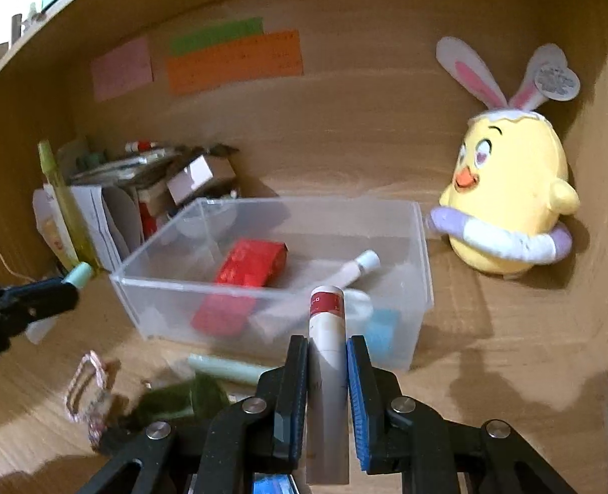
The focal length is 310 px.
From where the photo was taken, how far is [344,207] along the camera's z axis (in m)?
0.320

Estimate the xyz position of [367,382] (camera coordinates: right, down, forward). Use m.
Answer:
(0.019, 0.040, 0.085)

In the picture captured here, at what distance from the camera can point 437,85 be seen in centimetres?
32.5

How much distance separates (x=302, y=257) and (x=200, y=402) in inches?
8.97

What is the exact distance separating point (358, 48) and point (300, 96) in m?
0.099

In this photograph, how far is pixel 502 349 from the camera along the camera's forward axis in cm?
21.1

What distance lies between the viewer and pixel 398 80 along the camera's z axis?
33.6cm

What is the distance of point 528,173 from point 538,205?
0.030m

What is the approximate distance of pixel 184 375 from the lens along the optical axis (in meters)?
0.233

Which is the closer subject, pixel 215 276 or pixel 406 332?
pixel 406 332

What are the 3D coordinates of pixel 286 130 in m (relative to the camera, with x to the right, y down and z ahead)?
(-0.025, -0.161, 0.405)

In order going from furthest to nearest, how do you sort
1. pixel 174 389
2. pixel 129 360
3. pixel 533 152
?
pixel 129 360, pixel 533 152, pixel 174 389

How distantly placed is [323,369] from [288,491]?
0.342 ft

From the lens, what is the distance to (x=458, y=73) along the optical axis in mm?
291

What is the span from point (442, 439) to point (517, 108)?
1.056 feet

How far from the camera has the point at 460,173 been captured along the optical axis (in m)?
0.290

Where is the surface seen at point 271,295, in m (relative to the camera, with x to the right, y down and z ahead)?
(-0.021, 0.031, 0.198)

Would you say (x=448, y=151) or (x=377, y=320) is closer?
(x=377, y=320)

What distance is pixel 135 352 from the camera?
259 mm

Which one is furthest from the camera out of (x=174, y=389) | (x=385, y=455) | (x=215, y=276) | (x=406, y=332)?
(x=215, y=276)

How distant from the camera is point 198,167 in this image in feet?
1.257

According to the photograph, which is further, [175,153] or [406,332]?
[175,153]

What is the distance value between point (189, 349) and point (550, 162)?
1.213 feet
